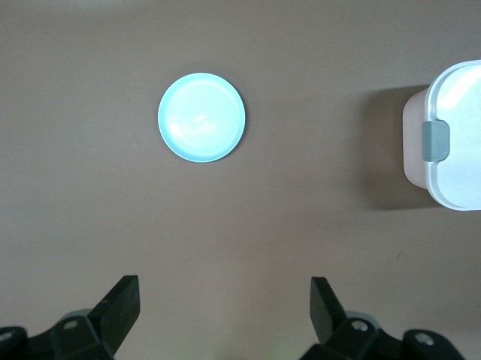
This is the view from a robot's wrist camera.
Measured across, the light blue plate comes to 18.5 cm.
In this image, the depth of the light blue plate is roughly 62.1 cm.
